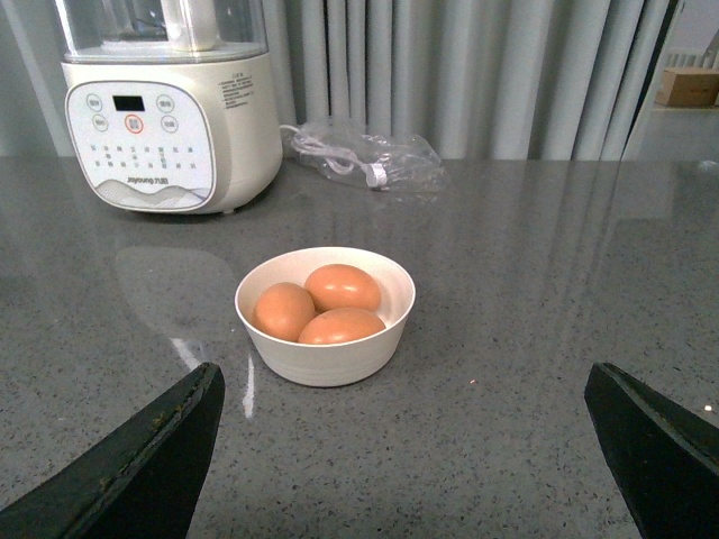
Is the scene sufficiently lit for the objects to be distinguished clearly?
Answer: Yes, the scene is evenly and adequately lit, and the main objects are clearly distinguishable.
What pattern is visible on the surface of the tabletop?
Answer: Fine light speckles on dark gray
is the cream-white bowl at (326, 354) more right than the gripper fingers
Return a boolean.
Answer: False
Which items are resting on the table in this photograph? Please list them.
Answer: Kitchen appliance, bagged cable, bowl of eggs
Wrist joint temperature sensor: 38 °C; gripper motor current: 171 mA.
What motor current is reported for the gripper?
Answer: The reported gripper motor current is 171 mA.
